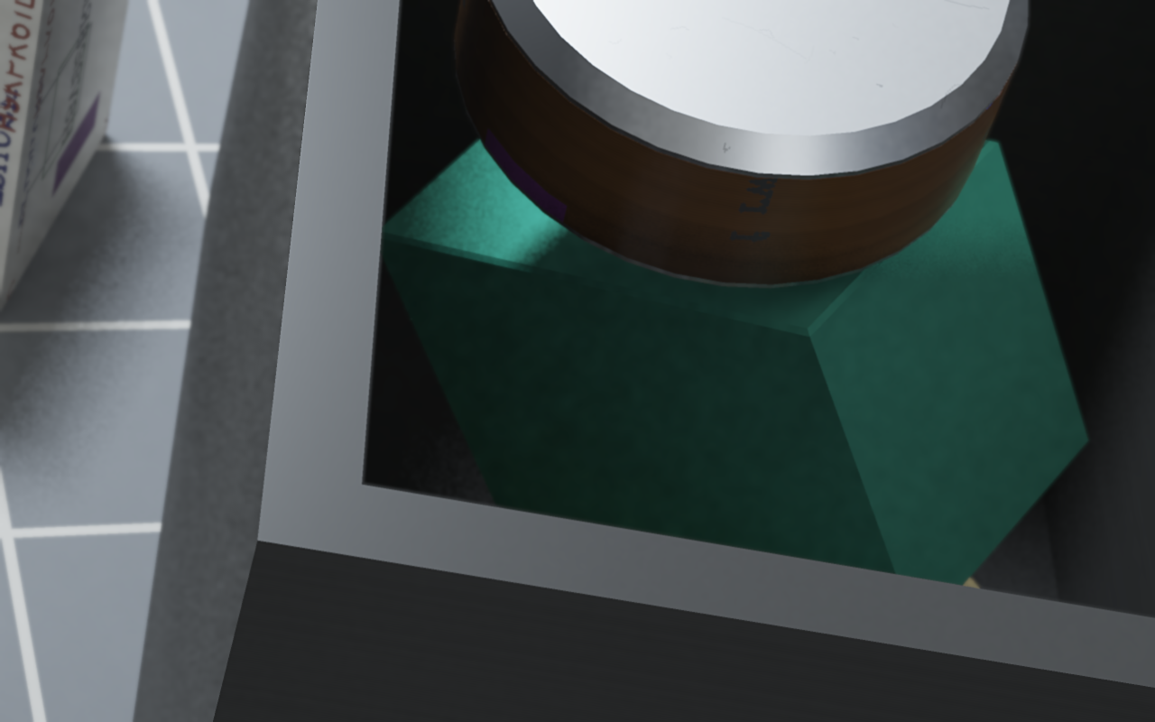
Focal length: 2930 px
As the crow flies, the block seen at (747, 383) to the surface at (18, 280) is 22 cm.
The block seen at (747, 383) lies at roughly 46 cm from the camera.
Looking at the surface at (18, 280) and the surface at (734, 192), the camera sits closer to the surface at (734, 192).
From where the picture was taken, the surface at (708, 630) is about 30 cm away.
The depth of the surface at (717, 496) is 49 cm.
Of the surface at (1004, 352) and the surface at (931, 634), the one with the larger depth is the surface at (1004, 352).
